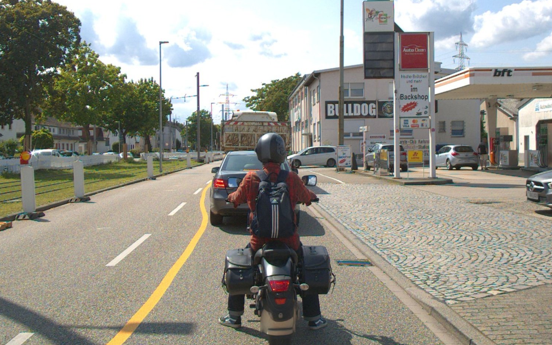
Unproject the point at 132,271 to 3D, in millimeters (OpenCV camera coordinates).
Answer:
(-1822, 1190, 7566)

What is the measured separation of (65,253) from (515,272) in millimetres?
6443

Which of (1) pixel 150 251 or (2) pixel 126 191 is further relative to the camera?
(2) pixel 126 191

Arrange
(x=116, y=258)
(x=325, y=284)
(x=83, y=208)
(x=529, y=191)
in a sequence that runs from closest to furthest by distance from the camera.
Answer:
1. (x=325, y=284)
2. (x=116, y=258)
3. (x=529, y=191)
4. (x=83, y=208)

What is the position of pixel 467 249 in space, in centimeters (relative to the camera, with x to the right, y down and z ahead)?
(281, 107, 882)

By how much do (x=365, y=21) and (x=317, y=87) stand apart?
27.3 meters

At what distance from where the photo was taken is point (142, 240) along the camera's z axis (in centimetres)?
1003

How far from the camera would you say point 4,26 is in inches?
1466

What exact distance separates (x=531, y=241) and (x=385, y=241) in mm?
2197

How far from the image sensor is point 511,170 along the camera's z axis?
32.2m

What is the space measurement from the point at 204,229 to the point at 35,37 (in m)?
33.8

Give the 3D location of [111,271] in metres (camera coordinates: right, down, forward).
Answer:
(-2.07, 1.19, 7.55)

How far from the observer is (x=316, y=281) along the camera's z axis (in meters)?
4.36

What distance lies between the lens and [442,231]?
34.9ft

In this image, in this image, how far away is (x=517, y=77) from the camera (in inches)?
1129

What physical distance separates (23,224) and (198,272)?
7.11 metres

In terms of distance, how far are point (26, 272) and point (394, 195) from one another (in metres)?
12.6

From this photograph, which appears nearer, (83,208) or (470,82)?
(83,208)

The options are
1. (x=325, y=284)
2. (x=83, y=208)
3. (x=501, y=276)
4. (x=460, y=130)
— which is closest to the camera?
(x=325, y=284)

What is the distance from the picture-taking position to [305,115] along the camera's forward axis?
63777 millimetres

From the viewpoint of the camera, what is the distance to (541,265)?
24.7 feet

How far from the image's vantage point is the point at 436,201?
16143 mm

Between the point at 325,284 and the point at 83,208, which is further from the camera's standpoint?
the point at 83,208
